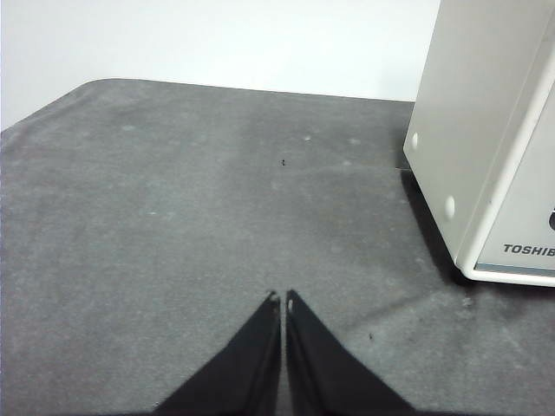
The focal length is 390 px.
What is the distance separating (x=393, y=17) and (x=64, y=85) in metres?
0.56

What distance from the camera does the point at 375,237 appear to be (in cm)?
35.0

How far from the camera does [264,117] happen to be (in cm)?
58.3

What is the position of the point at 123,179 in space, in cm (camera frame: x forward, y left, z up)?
(40.5, 16.4, 2.9)

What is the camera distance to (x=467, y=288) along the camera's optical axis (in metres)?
0.30

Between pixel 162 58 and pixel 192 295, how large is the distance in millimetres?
517

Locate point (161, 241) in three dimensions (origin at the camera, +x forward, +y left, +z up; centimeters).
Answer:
(32.6, 10.1, -2.7)

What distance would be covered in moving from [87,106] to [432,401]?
56.8 cm

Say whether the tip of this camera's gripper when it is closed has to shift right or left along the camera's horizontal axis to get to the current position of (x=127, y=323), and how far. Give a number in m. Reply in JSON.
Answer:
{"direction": "left", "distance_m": 0.102}

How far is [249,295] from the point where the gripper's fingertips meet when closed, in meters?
0.16

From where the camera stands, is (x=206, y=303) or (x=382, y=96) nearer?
(x=206, y=303)

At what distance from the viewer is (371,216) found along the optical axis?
1.241ft

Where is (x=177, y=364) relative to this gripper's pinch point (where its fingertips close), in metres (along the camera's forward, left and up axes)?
(0.109, 0.064, -0.062)

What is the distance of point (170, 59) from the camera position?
0.67 metres

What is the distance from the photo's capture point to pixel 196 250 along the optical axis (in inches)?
12.53

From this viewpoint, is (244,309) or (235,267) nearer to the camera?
(244,309)

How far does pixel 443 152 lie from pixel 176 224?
23.3 cm

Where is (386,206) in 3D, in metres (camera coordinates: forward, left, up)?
(0.394, -0.102, 0.002)

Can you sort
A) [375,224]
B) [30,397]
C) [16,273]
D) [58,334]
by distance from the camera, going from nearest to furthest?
[30,397] → [58,334] → [16,273] → [375,224]

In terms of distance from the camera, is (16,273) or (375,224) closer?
(16,273)

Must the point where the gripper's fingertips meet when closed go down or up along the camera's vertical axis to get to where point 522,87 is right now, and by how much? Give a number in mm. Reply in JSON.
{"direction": "up", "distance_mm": 95}

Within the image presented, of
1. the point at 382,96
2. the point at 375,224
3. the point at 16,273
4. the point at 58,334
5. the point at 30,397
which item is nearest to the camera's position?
the point at 30,397

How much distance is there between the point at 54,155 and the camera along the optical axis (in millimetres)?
439

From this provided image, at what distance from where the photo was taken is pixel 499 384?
0.771 ft

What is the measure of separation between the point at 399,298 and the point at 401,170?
21.4 centimetres

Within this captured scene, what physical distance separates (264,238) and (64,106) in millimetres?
413

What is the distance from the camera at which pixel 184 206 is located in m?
0.37
